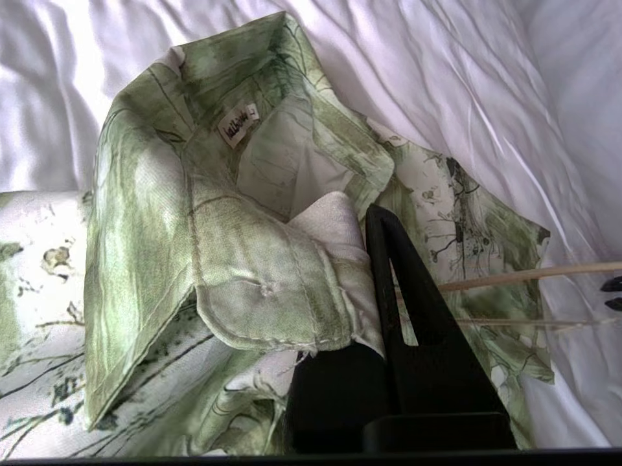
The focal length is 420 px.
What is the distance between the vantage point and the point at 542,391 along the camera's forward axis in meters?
0.42

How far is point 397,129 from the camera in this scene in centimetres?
41.7

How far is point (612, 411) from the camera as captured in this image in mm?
453

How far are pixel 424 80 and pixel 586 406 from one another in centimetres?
39.5

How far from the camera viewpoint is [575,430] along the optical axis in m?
0.42

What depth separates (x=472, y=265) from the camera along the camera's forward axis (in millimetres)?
345

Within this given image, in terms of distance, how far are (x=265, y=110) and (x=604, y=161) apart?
3.223 feet

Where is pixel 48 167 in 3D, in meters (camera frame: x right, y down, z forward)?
(-0.167, -0.042, 0.273)

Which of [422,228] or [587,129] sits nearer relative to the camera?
[422,228]

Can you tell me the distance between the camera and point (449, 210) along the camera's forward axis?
340 mm

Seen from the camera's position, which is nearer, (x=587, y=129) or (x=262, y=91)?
(x=262, y=91)

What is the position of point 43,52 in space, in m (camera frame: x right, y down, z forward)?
(-0.178, -0.121, 0.285)

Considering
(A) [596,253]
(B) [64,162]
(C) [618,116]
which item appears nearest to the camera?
(B) [64,162]

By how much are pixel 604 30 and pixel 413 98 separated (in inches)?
36.51

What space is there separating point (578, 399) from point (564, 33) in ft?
3.35

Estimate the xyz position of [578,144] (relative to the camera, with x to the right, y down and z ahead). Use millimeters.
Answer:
(660, -220, 1005)

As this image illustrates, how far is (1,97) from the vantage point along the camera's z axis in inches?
10.57

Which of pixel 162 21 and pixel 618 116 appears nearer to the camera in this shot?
pixel 162 21

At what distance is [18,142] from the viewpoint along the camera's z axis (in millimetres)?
268

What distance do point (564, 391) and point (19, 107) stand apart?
539 millimetres

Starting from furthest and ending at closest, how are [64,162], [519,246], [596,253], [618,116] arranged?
[618,116] > [596,253] > [519,246] > [64,162]

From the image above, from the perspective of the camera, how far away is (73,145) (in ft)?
0.92

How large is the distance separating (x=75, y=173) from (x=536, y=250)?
40.0 centimetres
